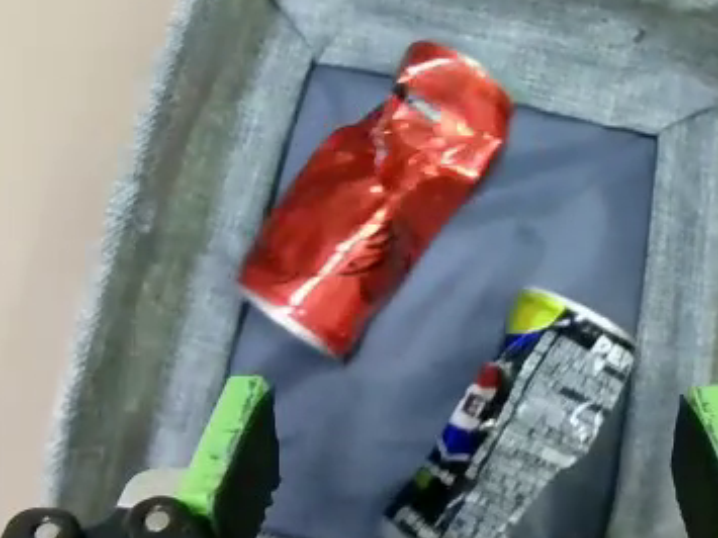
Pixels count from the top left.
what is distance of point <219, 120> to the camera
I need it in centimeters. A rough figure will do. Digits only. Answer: 29
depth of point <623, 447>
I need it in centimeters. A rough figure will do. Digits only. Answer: 28
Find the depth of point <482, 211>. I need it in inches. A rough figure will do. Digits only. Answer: 12
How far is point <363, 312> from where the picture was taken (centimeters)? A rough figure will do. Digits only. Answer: 27
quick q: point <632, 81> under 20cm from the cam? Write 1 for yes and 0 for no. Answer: 0
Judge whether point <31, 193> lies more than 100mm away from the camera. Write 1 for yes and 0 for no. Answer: 1
